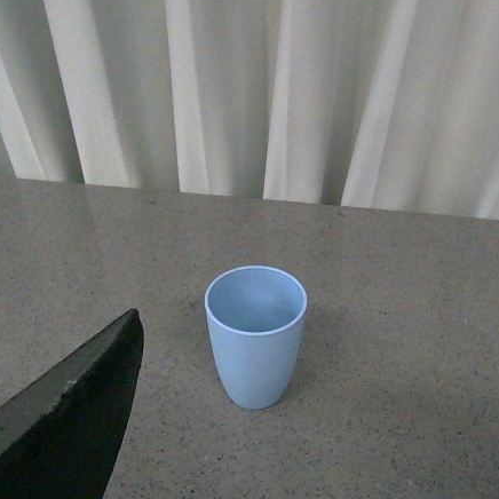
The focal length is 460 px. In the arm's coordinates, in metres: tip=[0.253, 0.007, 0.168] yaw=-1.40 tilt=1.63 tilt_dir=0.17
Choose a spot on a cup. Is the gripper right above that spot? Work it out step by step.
Cup: at (255, 303)
Where the gripper would land: below the image
Offset right in the image ≈ -0.029 m
Offset up in the image ≈ 0.242 m
Image right, in the arm's axes = (cos(yaw), sin(yaw)) = (cos(-1.40), sin(-1.40)) = (0.170, -0.985)
Image up, in the arm's axes = (-sin(yaw), cos(yaw)) = (0.985, 0.170)
Move = offset right × image right + offset up × image up = -0.029 × (0.170, -0.985) + 0.242 × (0.985, 0.170) = (0.233, 0.070) m
Target = tip + move = (0.253, 0.007) + (0.233, 0.070) = (0.486, 0.077) m
Length of the move = √(0.233² + 0.070²) = 0.243 m
Lined up (within 0.02 m)? 0.243 ≥ 0.02, so no
